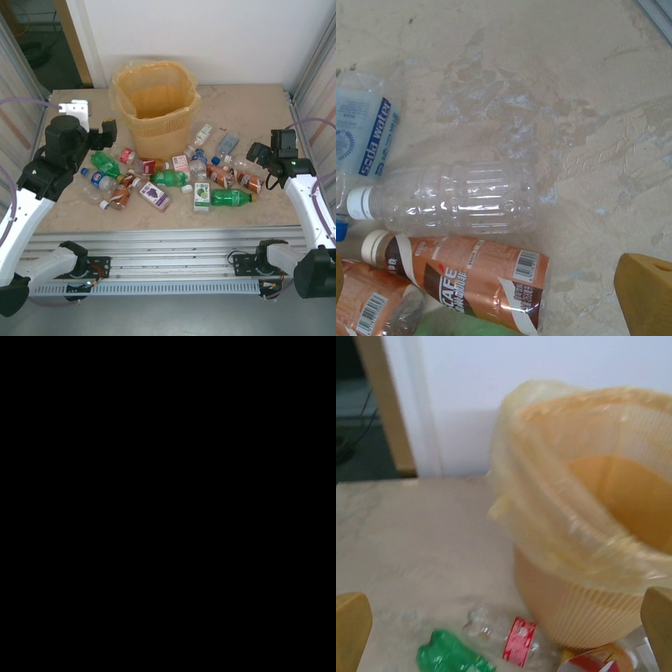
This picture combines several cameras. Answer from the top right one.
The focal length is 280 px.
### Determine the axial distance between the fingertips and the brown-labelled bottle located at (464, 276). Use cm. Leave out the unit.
7.3

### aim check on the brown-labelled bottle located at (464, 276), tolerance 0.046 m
no

